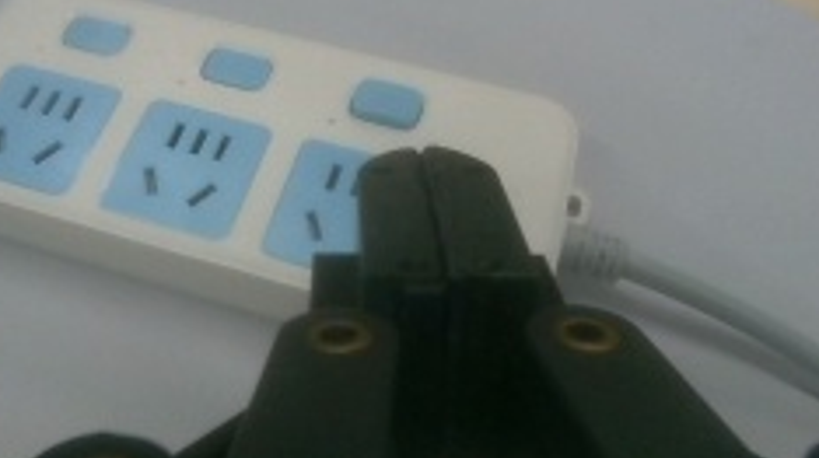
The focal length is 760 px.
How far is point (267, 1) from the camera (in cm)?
26.1
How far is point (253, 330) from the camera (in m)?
0.20
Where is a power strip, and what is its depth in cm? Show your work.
Pixel: (145, 134)
Endpoints: (215, 299), (276, 37)
Apparent span = sqrt((276 - 215)^2 + (299 - 37)^2) = 269 px
True span ≈ 7.4 cm
Depth = focal length * true span / apparent span = 760 * 7.4 / 269 = 20.9 cm
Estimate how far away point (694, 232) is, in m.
0.22
